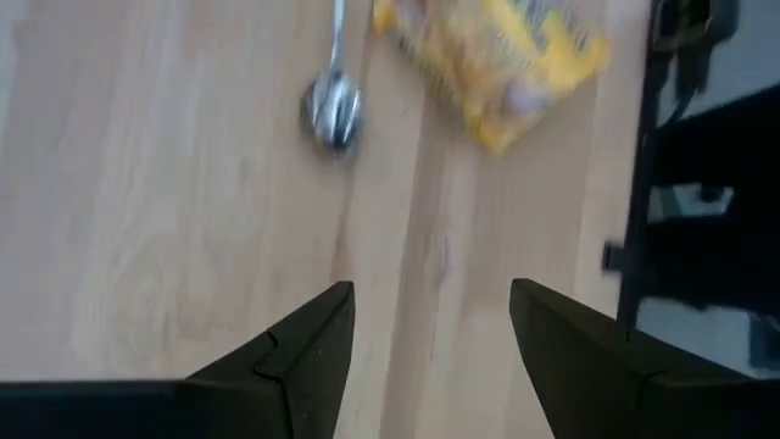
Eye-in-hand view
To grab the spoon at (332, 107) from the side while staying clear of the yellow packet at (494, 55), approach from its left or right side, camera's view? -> Left
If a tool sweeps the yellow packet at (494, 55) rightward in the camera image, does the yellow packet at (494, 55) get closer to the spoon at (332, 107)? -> No
